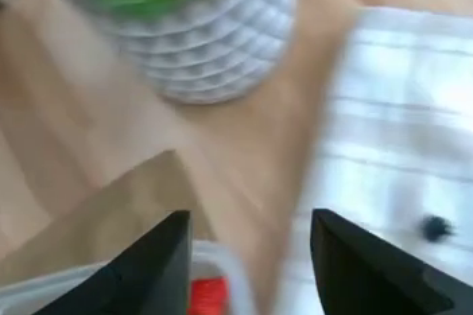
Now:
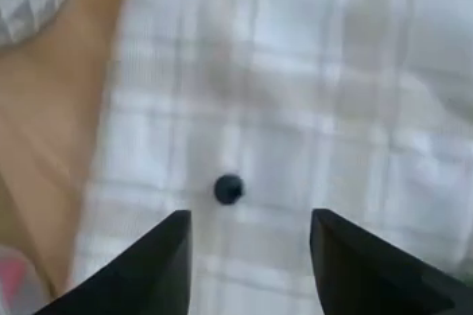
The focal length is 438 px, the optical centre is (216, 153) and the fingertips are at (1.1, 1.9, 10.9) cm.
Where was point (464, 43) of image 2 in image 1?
out of view
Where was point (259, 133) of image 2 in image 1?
[459, 185]
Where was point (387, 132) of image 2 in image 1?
out of view
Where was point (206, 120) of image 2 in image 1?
[409, 170]
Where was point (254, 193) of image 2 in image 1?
[456, 236]
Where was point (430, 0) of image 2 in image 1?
out of view
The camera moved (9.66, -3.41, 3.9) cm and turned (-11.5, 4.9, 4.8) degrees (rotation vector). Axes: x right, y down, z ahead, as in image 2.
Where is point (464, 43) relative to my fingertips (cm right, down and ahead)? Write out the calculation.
In image 1: out of view, so can't triangulate
Depth by eye ≈ 20.3 cm
Right of the camera = (x - centre x) · depth / focal length = (464 - 216) · 20.3 / 438 = 11.5 cm
Down from the camera = (y - centre y) · depth / focal length = (43 - 153) · 20.3 / 438 = -5.1 cm
Offset = (right, down, depth) - fingertips = (11.5, -5.1, 20.3) - (1.1, 1.9, 10.9) = (10.4, -7.0, 9.4) cm
Between the fingers? no
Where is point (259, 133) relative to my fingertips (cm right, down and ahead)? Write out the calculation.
In image 1: (459, 185)
Lens distortion: small
With the camera's turn undone = (459, 185) rotated by (11.5, -4.9, -4.8) degrees = (412, 79)
Parallax in x = 412 - 259 = 153 px
Pixels from centre = 412 - 216 = 196 px
Depth = (focal length · move right - pixels from centre · move ahead) / parallax = (438 · 9.66 - 196 · 3.9) / 153 = (4231.08 - 764.4) / 153 = 3466.68 / 153 = 22.7 cm
Right of the camera = (x - centre x) · depth / focal length = (259 - 216) · 22.7 / 438 = 2.2 cm
Down from the camera = (y - centre y) · depth / focal length = (133 - 153) · 22.7 / 438 = -1.0 cm
Offset = (right, down, depth) - fingertips = (2.2, -1.0, 22.7) - (1.1, 1.9, 10.9) = (1.1, -2.9, 11.8) cm
Between the fingers? no
